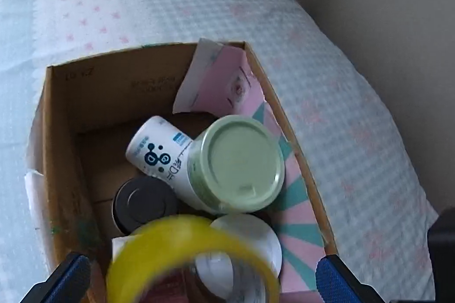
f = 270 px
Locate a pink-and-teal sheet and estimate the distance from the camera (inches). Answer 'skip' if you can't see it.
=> (300, 196), 7.4 in
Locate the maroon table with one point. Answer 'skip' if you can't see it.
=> skip
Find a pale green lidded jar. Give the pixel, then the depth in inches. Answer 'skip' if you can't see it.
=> (239, 165), 7.3 in
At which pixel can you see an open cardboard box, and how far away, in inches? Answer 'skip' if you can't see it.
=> (61, 157), 6.8 in
